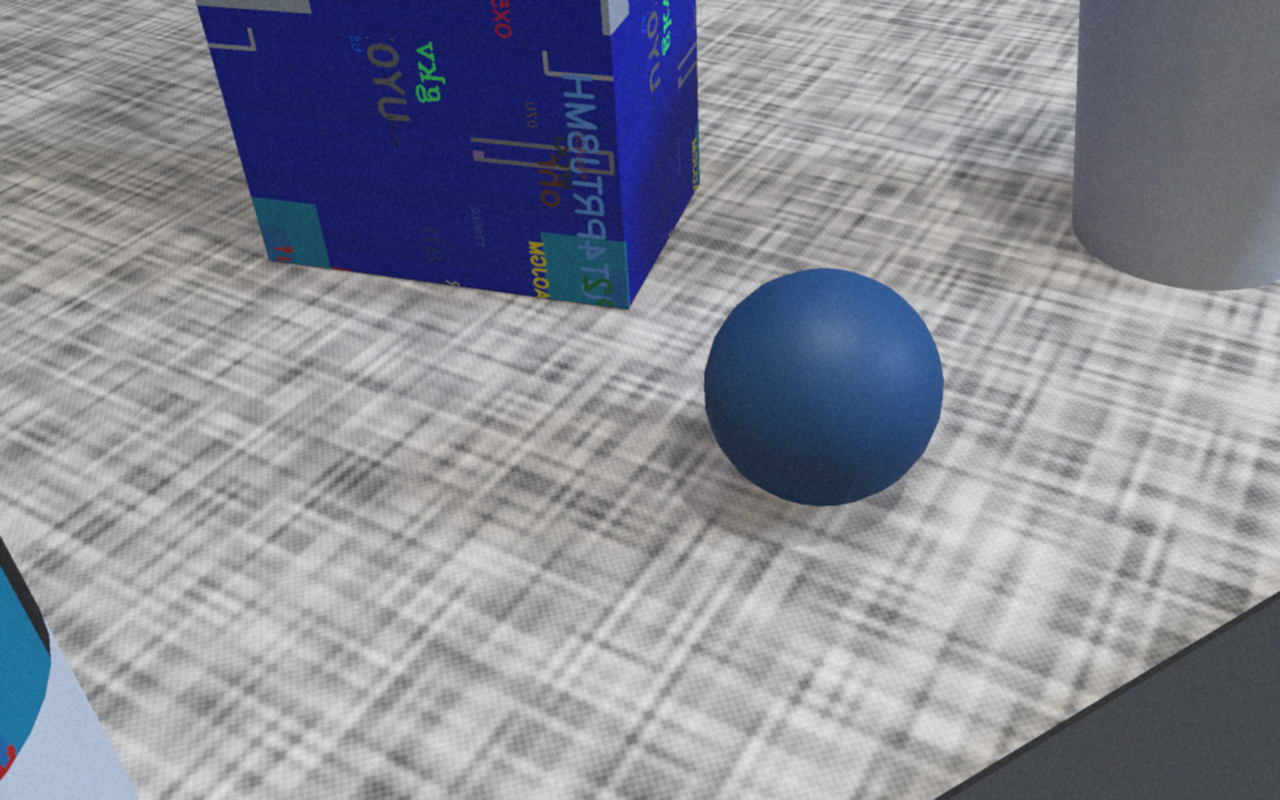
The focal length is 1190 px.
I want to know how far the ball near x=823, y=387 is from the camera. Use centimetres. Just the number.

19.5

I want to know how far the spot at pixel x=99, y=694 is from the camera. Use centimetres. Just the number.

19.6

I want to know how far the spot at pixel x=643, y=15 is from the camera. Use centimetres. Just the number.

25.3

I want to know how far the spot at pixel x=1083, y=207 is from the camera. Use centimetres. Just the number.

28.3

